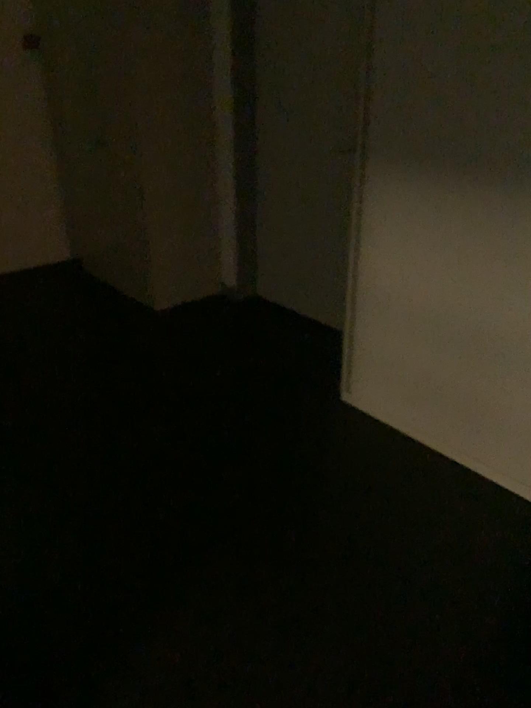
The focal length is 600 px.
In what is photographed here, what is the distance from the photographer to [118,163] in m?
3.52

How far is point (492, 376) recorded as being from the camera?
208cm

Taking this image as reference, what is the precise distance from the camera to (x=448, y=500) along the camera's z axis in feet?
6.93

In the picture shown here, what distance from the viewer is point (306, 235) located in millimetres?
3400

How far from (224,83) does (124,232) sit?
42.1 inches

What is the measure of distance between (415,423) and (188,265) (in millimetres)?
1931

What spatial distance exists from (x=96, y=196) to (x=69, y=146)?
465mm

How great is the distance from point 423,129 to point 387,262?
506 millimetres

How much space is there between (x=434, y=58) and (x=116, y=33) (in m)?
1.94

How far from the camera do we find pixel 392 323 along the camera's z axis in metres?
2.38

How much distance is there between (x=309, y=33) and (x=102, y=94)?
1251 mm

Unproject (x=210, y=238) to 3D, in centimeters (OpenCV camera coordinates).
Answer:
(-34, -69, 380)

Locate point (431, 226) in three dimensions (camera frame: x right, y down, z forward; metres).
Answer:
(0.59, -0.42, 2.09)

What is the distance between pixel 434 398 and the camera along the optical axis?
231 cm

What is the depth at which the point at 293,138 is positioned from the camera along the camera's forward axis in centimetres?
326

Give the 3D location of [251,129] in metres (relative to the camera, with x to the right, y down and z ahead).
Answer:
(-0.07, -1.26, 3.46)

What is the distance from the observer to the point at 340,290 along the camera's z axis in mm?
3344

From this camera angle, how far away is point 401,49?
6.56 ft
